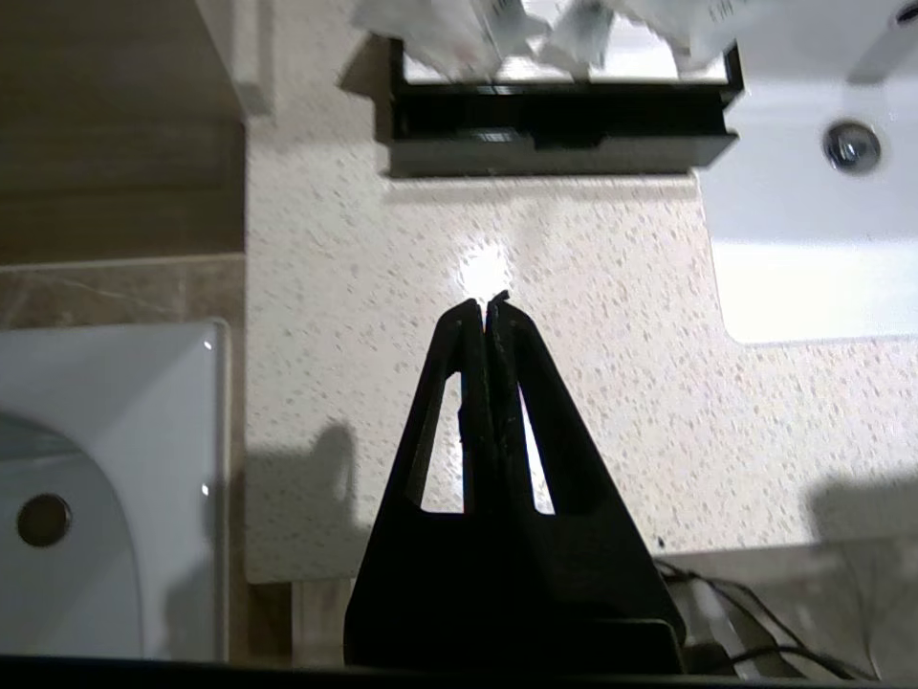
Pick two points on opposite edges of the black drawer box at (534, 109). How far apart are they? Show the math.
True span ≈ 21.1 cm
Edge pixels: (391, 109), (725, 109)
Span in pixels = 725 − 391 = 334 px
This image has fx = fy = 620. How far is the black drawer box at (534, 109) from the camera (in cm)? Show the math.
Depth = focal length × true span / span in pixels = 620 × 21.1 / 334 = 39.2 cm
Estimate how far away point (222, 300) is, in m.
0.672
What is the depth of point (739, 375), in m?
0.405
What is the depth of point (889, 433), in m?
0.399
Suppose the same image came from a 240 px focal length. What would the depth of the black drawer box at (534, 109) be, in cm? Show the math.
Depth = focal length × true span / span in pixels = 240 × 21.1 / 334 = 15.2 cm
